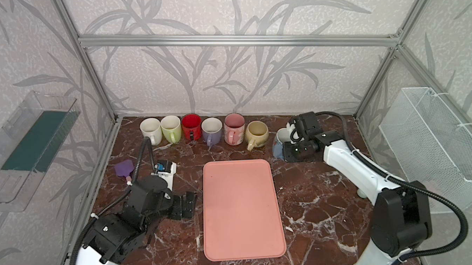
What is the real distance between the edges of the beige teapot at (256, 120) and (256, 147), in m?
0.115
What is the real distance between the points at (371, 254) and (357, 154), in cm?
22.3
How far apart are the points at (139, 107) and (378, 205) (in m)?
1.072
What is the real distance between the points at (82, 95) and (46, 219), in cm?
48.3
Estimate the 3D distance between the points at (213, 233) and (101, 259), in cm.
47.2
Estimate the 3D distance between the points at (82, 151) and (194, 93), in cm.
52.7
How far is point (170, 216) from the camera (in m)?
0.633
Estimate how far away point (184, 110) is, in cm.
126.6
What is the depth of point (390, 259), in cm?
52.8
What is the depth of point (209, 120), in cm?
110.9
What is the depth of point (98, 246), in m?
0.462
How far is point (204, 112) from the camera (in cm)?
128.2
